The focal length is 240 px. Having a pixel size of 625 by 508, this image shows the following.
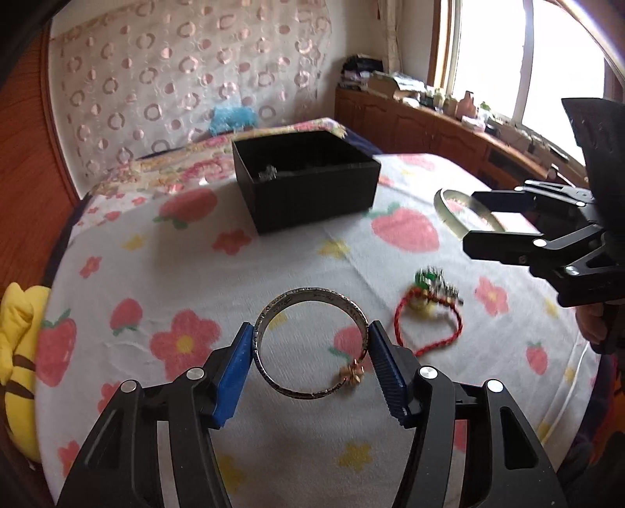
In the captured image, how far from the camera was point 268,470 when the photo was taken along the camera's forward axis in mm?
93

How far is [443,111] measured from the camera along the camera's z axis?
1.314 metres

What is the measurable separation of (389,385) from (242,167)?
0.697 feet

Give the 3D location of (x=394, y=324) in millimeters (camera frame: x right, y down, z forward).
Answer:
(56, 40, 155)

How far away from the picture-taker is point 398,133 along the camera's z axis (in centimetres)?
145.5

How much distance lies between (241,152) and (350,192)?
0.144 m

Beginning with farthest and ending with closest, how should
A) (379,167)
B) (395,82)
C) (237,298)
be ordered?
(395,82), (379,167), (237,298)

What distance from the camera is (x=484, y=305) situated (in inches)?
6.73

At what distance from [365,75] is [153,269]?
2.204 metres

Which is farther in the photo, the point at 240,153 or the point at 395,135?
the point at 395,135

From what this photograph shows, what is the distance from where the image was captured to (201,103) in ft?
4.720

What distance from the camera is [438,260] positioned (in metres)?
0.206

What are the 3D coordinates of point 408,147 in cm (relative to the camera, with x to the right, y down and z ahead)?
(66.9, -81.9, 142.5)

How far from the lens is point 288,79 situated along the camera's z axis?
5.149 ft

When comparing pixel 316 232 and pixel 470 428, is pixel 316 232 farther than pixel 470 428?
Yes

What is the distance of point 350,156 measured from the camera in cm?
25.2

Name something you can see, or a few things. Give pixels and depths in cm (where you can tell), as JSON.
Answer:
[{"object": "silver bangle", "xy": [273, 381]}, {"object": "yellow plush toy", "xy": [15, 344]}, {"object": "wooden cabinet", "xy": [429, 125], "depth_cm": 119.0}, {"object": "open black box", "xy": [305, 180], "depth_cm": 19.3}]

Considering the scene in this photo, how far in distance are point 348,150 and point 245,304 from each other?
20.3cm
